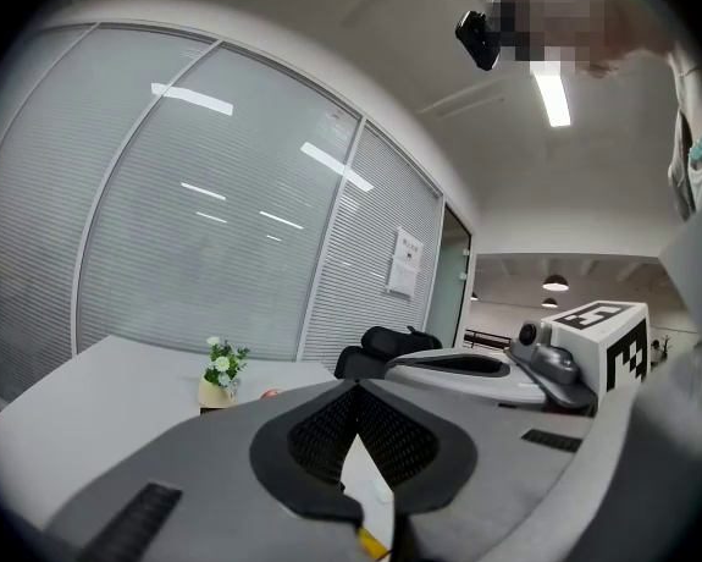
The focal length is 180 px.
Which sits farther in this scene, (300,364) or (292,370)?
(300,364)

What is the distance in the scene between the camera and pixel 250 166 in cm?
74.5

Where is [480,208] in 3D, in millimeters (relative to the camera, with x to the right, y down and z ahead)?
(1889, -1083, 2265)

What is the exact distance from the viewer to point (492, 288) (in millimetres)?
4237

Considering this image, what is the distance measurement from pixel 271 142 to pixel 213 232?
54.8cm

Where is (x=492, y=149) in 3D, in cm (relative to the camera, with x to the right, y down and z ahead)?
(187.9, -178.6, 178.6)

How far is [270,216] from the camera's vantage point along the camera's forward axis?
0.824m

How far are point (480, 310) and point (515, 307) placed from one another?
98.1 cm

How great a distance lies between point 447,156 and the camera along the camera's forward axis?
175.1 cm

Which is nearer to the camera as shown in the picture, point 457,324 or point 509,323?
point 457,324

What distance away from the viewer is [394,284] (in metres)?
1.322

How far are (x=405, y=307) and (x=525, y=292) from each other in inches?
176.22

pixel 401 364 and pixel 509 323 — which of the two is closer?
pixel 401 364

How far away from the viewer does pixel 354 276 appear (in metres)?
1.128

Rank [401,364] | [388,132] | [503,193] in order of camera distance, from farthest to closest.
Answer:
[503,193] > [388,132] > [401,364]

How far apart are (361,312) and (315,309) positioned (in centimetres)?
32.9

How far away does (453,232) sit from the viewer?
89.67 inches

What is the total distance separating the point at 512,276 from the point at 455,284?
3306mm

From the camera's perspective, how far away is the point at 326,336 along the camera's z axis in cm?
102.7

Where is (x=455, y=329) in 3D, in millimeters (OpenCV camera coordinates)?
(1339, 615, 2107)

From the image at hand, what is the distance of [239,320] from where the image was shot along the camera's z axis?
2.505 ft

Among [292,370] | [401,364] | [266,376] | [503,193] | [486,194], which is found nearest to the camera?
[401,364]

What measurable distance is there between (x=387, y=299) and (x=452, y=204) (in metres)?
1.387
